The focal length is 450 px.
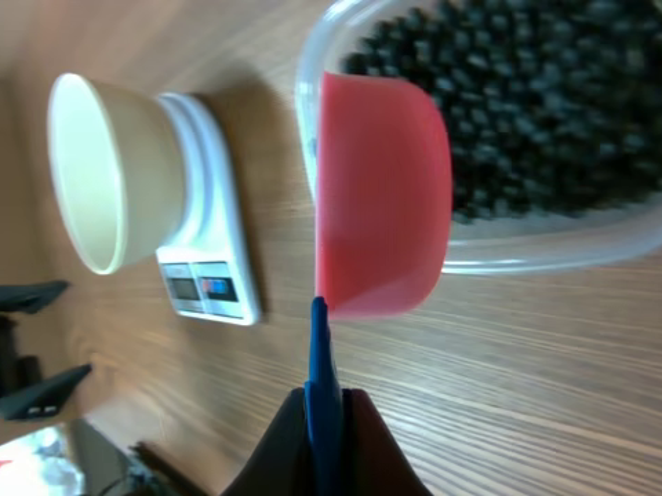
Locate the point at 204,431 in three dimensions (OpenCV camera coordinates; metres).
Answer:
(-0.157, 0.230, 0.556)

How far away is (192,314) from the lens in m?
0.477

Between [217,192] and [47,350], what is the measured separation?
887mm

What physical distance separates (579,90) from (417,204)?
0.086 meters

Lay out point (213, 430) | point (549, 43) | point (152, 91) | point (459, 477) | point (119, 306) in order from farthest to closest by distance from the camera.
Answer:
point (119, 306), point (213, 430), point (152, 91), point (459, 477), point (549, 43)

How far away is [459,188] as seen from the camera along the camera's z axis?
196 millimetres

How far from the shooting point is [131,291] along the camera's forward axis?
64.3 centimetres

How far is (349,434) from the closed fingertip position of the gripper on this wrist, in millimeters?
22

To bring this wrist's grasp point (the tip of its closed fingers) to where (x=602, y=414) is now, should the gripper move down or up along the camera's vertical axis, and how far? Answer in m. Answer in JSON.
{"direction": "down", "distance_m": 0.045}

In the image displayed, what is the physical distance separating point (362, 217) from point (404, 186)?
14mm

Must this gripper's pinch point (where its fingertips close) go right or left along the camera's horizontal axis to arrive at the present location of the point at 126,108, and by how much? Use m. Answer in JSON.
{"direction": "left", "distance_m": 0.155}

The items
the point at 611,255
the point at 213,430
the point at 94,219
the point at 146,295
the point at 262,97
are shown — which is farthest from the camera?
the point at 146,295

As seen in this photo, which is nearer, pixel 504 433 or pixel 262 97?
pixel 504 433

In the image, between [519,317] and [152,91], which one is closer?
[519,317]

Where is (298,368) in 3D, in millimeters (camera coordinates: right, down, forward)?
(-28, 103, 384)

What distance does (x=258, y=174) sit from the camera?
37.1cm

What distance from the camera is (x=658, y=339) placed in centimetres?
19.0

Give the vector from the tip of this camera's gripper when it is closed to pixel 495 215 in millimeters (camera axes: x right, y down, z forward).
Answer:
(72, -49, 99)

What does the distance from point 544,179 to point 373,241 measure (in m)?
0.095

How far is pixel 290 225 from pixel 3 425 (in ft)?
3.116

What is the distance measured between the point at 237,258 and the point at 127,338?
16.46 inches

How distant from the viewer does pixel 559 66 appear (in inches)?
6.19

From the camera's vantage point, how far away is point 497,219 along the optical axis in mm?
194

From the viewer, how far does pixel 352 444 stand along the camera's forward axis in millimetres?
71

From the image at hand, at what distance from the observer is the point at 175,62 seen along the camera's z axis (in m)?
0.433

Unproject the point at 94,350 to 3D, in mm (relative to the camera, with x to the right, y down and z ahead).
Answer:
(-458, 199, 860)
